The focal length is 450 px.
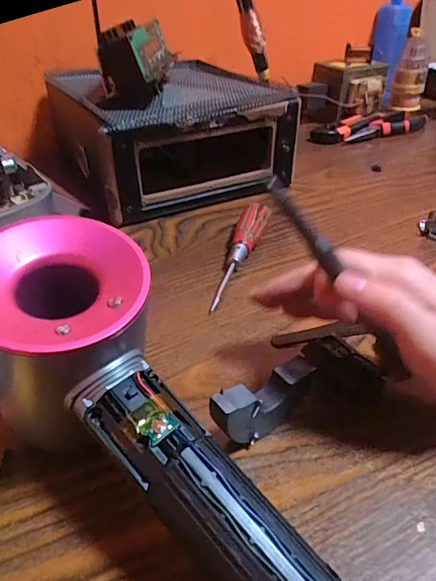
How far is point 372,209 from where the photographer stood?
0.468 m

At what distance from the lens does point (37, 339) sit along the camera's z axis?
0.168m

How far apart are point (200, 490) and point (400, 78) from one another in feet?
2.383

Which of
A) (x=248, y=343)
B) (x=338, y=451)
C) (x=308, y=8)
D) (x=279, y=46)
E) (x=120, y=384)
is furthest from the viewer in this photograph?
(x=279, y=46)

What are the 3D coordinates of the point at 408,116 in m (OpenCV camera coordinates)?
(0.293, -0.268, 0.696)

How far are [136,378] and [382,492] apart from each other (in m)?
0.133

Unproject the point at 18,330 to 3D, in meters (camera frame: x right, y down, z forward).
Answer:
(-0.075, 0.015, 0.170)

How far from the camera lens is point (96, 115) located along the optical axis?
396 millimetres

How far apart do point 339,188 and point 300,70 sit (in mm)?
885

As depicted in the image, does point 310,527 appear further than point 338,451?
No

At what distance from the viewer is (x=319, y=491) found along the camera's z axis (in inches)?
8.69

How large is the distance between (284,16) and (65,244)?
98.2 centimetres

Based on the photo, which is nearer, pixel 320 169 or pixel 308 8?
pixel 320 169

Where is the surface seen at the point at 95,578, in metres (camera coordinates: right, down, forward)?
(-0.051, 0.121, 0.190)

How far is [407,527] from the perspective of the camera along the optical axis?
0.207 m

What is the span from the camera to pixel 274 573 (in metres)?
0.148

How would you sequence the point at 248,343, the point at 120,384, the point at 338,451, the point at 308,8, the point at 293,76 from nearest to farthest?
the point at 120,384 → the point at 338,451 → the point at 248,343 → the point at 308,8 → the point at 293,76

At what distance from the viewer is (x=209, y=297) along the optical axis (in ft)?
1.133

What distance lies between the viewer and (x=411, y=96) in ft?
2.351

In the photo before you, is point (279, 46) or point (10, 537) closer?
point (10, 537)

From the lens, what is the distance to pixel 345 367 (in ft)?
0.914

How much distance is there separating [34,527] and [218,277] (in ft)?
0.717

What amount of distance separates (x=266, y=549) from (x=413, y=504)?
3.94 inches
